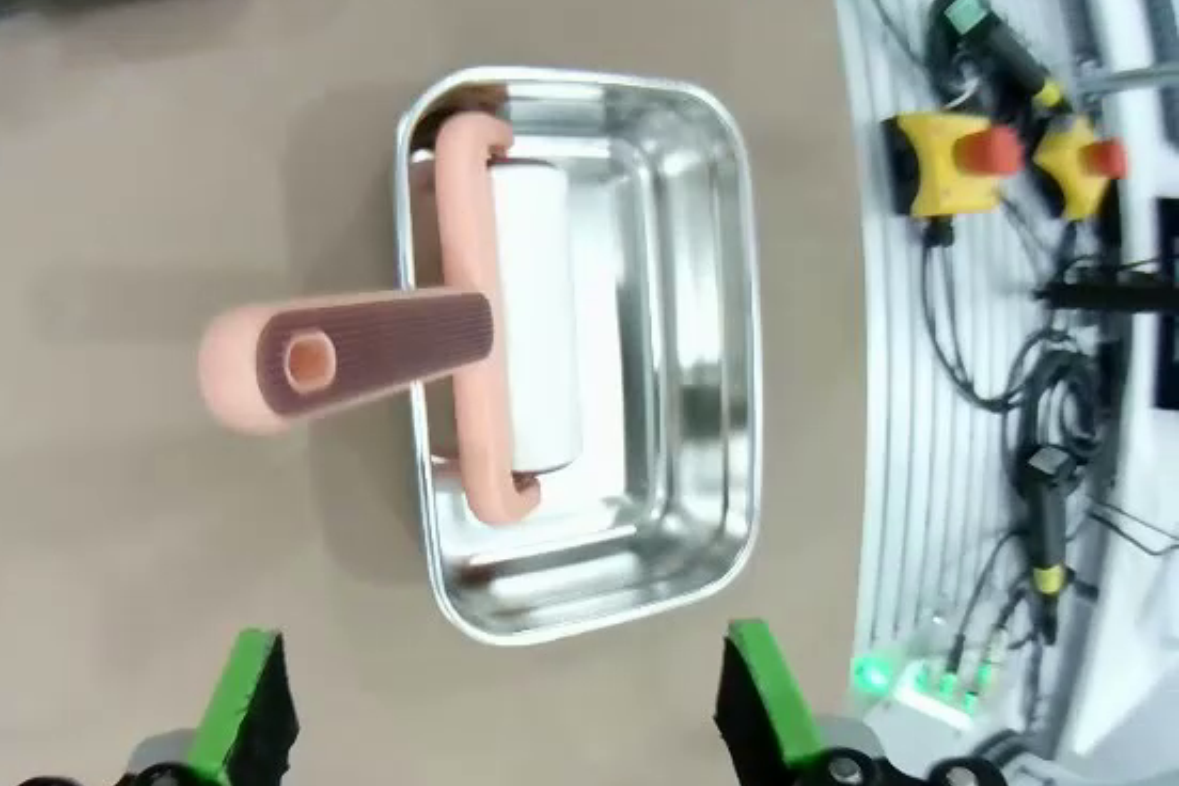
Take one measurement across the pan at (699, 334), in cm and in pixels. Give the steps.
Actual size ≈ 18.7 cm
Opposite edges: (566, 71), (596, 629)
Size in the image = √((596 - 566)² + (629 - 71)²) = 559 px
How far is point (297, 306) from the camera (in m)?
0.145
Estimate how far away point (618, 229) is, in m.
0.306
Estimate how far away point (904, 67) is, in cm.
53.0
